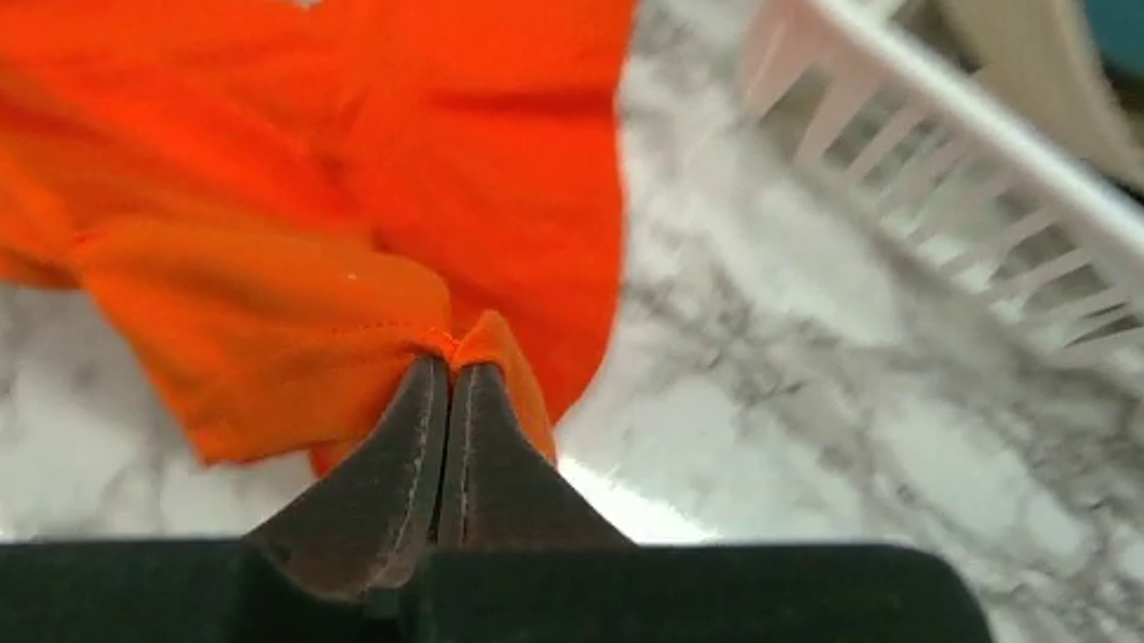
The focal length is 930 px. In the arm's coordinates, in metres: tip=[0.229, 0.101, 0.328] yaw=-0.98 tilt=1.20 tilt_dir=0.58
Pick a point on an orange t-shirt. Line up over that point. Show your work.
Orange t-shirt: pixel (304, 199)
Going straight down, the gripper lands at: (462, 509)
Gap right in the picture ≈ -0.083 m
Gap up in the picture ≈ 0.158 m
Picture right, in the arm's axes = (cos(yaw), sin(yaw)) = (cos(-0.98), sin(-0.98)) = (0.557, -0.830)
Picture up, in the arm's axes = (-sin(yaw), cos(yaw)) = (0.830, 0.557)
Move = gap right * picture right + gap up * picture up = -0.083 * (0.557, -0.830) + 0.158 * (0.830, 0.557) = (0.085, 0.157) m
New position = tip + move = (0.229, 0.101) + (0.085, 0.157) = (0.314, 0.258) m
Distance to move = sqrt(0.085^2 + 0.157^2) = 0.179 m
Already lined up (within 0.02 m)? 0.179 >= 0.02, so no
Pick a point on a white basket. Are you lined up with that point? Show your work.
White basket: pixel (1011, 215)
Going straight down, the gripper lands at: (462, 509)
Gap right in the picture ≈ 0.229 m
Gap up in the picture ≈ 0.109 m
Picture right, in the arm's axes = (cos(yaw), sin(yaw)) = (cos(-0.98), sin(-0.98)) = (0.557, -0.830)
Picture up, in the arm's axes = (-sin(yaw), cos(yaw)) = (0.830, 0.557)
Move = gap right * picture right + gap up * picture up = 0.229 * (0.557, -0.830) + 0.109 * (0.830, 0.557) = (0.218, -0.129) m
New position = tip + move = (0.229, 0.101) + (0.218, -0.129) = (0.447, -0.028) m
Distance to move = sqrt(0.218^2 + (-0.129)^2) = 0.253 m
Lined up (within 0.02 m)? 0.253 >= 0.02, so no
